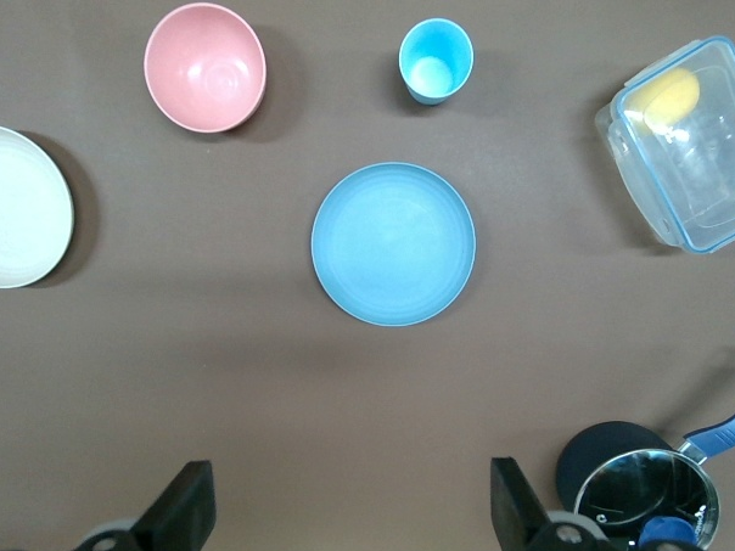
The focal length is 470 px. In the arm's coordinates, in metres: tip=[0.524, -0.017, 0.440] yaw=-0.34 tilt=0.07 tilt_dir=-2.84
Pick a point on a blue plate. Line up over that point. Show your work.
Blue plate: pixel (393, 245)
Going straight down, the gripper lands at: (391, 287)
Gap right in the picture ≈ 0.003 m
Gap up in the picture ≈ 0.053 m
Picture right, in the arm's axes = (cos(yaw), sin(yaw)) = (cos(-0.34), sin(-0.34)) = (0.943, -0.333)
Picture up, in the arm's axes = (-sin(yaw), cos(yaw)) = (0.333, 0.943)
Move = gap right · picture right + gap up · picture up = 0.003 · (0.943, -0.333) + 0.053 · (0.333, 0.943) = (0.020, 0.049) m
Target = tip + move = (0.524, -0.017) + (0.020, 0.049) = (0.544, 0.032) m
Length of the move = √(0.020² + 0.049²) = 0.053 m
Lined up before moving (within 0.02 m)? 0.053 ≥ 0.02, so no
